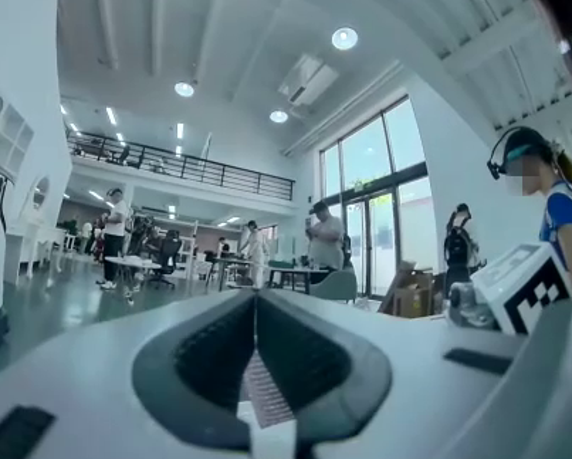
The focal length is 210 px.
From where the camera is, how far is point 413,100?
349.0 cm

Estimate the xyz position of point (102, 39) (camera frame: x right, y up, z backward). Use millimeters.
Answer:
(-4603, 4663, -2816)

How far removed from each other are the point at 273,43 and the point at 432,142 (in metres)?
4.05

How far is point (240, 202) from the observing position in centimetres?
625.1

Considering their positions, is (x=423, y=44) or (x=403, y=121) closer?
(x=423, y=44)

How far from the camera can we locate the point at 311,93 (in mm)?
4862

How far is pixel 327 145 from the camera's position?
19.921ft

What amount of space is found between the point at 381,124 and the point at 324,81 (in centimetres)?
174.8

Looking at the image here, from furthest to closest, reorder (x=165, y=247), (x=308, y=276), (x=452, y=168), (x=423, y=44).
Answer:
(x=165, y=247), (x=452, y=168), (x=308, y=276), (x=423, y=44)

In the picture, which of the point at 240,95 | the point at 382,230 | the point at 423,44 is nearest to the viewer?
the point at 423,44

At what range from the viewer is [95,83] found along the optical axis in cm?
365.7

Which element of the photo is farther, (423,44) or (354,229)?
(354,229)

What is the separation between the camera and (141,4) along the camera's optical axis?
7.952 ft

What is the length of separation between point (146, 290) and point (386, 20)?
15.206ft

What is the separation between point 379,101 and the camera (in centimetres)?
418.8

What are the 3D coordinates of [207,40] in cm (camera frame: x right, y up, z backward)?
(-177.0, 446.2, -360.5)

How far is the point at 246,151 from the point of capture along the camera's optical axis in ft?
21.23

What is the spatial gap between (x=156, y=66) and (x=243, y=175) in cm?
426.8

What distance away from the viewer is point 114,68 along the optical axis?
3.82 meters

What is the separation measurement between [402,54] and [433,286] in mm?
2928

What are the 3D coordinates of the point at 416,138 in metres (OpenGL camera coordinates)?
(2.713, 1.710, -3.812)

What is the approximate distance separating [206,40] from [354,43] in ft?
11.33

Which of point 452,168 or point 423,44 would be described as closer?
point 423,44
